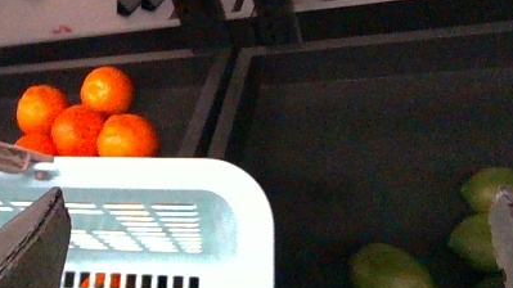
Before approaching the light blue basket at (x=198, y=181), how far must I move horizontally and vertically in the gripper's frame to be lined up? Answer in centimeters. Left: 2.3 centimetres, down: 11.6 centimetres.
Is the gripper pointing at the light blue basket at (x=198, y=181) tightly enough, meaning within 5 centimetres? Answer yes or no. No.
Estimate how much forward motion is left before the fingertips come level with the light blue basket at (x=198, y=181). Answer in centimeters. ~14.0 centimetres.
